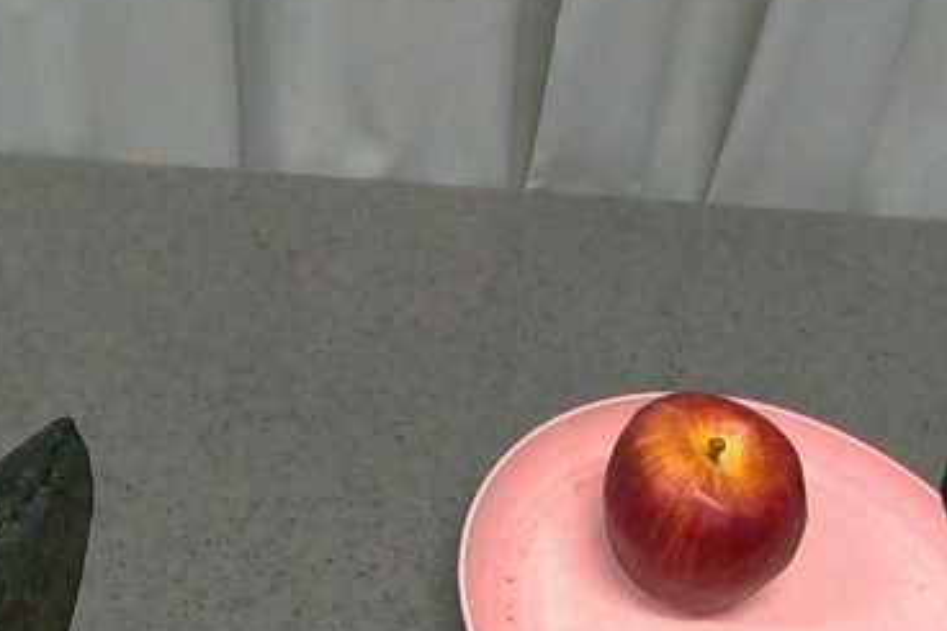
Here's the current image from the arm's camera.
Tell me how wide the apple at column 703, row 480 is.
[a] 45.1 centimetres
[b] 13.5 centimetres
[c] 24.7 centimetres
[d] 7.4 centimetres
[d]

